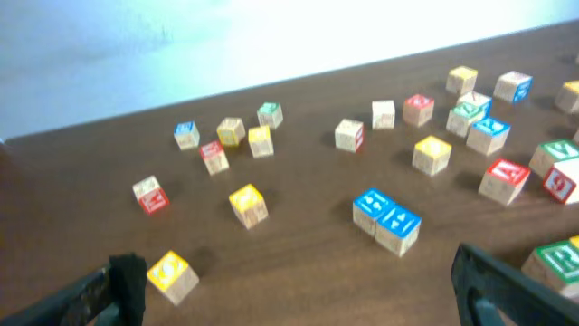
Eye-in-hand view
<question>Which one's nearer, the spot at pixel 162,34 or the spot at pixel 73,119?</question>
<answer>The spot at pixel 162,34</answer>
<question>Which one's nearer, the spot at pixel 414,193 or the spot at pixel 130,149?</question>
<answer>The spot at pixel 414,193</answer>
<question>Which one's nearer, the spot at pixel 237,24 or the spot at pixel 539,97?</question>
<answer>The spot at pixel 539,97</answer>
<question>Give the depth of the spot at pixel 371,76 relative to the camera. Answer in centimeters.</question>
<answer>57.0 centimetres</answer>
